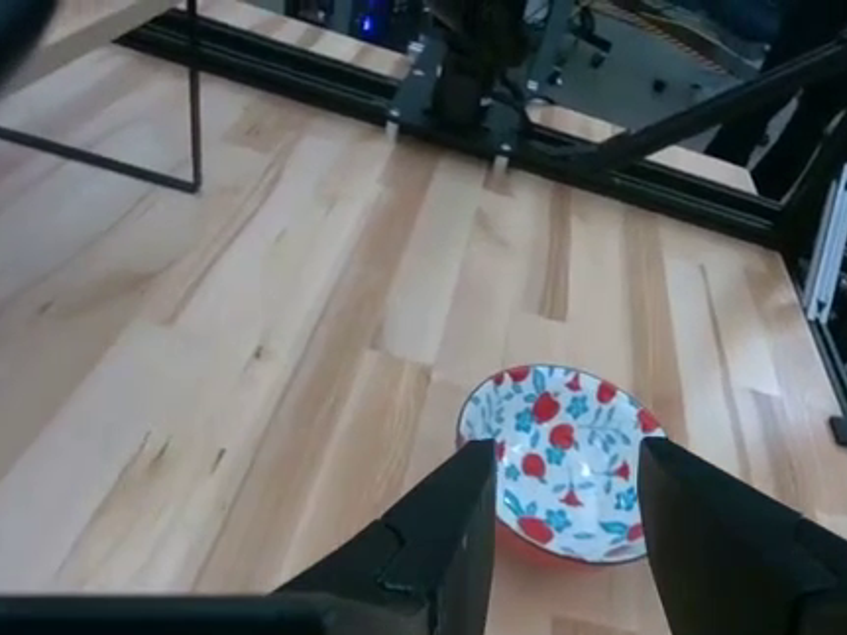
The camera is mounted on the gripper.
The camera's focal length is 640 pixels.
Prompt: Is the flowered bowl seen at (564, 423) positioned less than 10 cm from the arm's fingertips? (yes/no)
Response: no

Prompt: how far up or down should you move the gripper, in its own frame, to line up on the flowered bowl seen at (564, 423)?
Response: down: 10.5 cm

